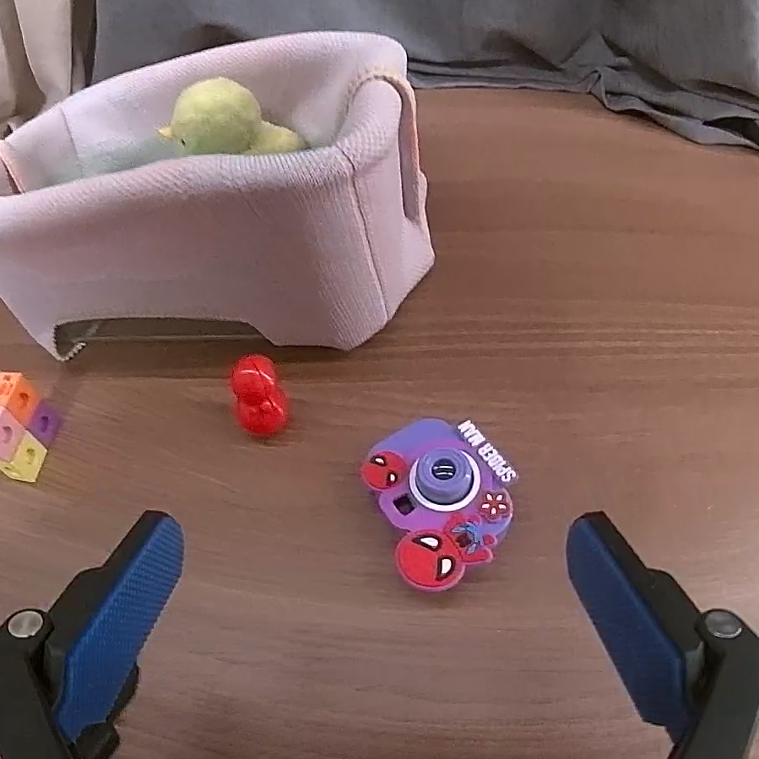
Q: In normalised coordinates running from -1 at the right edge to +1 at the left edge, is the basket seen at (221, 249)'s horizontal coordinate positive or negative?
A: positive
Q: If this photo were flipped top-to-bottom, on which side would the duck seen at (221, 118) appear, left or right?
A: left
Q: After a horizontal flip of this frame, like a selfie preview, where would the red toy seen at (259, 401) appear: right or left?
A: right
